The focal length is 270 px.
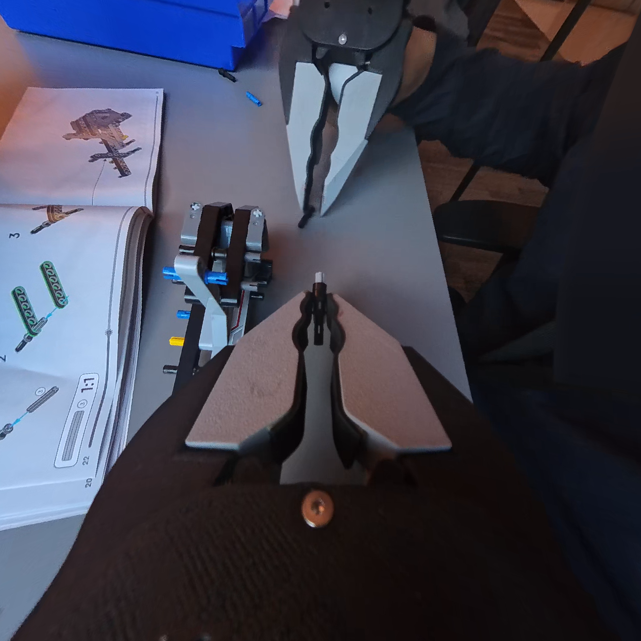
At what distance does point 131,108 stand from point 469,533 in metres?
0.406

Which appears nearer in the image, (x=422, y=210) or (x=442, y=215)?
(x=422, y=210)

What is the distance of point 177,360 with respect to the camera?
0.166 m

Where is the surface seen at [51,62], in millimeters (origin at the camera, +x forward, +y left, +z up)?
(302, 302, 289)

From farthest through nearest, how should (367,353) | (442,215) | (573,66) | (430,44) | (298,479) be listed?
1. (442,215)
2. (573,66)
3. (430,44)
4. (298,479)
5. (367,353)

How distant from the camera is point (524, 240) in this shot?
1.213 feet

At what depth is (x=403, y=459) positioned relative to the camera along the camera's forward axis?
62mm

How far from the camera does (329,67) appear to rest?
0.211 metres

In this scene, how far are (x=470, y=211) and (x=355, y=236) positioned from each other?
0.260 metres

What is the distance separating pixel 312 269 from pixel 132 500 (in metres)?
0.178

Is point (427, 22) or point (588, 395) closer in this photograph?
point (588, 395)

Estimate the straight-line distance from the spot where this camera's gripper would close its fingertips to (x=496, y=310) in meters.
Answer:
0.196

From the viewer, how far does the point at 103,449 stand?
13.9 centimetres

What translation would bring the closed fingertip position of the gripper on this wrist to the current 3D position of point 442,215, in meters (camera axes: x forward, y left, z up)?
(0.240, -0.178, 0.138)

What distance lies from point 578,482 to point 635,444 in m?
0.037

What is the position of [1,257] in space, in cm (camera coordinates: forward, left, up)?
(15.9, 18.9, 3.7)

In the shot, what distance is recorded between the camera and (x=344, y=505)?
1.98 inches

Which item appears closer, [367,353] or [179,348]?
[367,353]

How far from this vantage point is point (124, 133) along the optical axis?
257mm

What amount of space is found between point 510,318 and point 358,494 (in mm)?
248

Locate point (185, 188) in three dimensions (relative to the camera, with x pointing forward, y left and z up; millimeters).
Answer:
(236, 119, 115)

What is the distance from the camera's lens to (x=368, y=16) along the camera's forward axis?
181 mm

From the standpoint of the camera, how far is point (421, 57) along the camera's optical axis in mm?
220

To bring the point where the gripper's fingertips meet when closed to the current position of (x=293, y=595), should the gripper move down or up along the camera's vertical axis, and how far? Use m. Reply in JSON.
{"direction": "down", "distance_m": 0.056}

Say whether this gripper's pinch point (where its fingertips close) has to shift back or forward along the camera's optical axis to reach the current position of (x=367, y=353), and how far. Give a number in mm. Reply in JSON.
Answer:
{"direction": "back", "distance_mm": 61}

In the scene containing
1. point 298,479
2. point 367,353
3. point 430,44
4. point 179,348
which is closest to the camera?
point 367,353

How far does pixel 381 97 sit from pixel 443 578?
0.255m
